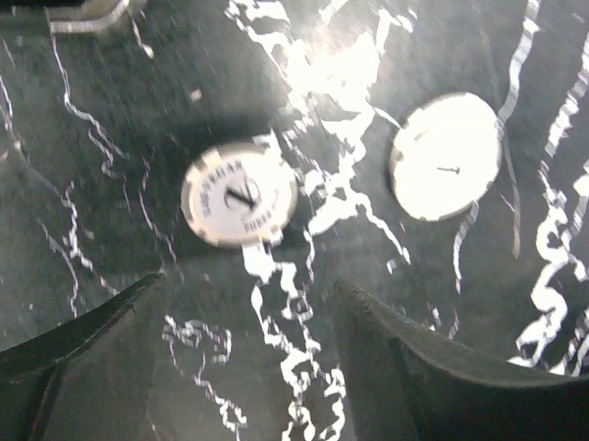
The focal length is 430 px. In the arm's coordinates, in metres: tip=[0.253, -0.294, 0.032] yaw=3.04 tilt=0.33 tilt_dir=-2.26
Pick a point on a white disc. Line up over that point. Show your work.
White disc: at (239, 193)
Spot straight below the gripper: (238, 256)
Gap right in the image ≈ 0.000 m
Gap up in the image ≈ 0.029 m
Image right, in the arm's axes = (cos(yaw), sin(yaw)) = (cos(3.04), sin(3.04)) = (-0.995, 0.101)
Image up, in the arm's axes = (-sin(yaw), cos(yaw)) = (-0.101, -0.995)
Move = gap right × image right + gap up × image up = 0.000 × (-0.995, 0.101) + 0.029 × (-0.101, -0.995) = (-0.003, -0.029) m
Target = tip + move = (0.253, -0.294) + (-0.003, -0.029) = (0.250, -0.323) m
Distance to move = √((-0.003)² + (-0.029)²) = 0.029 m
Lined up already (within 0.02 m)? 0.029 ≥ 0.02, so no
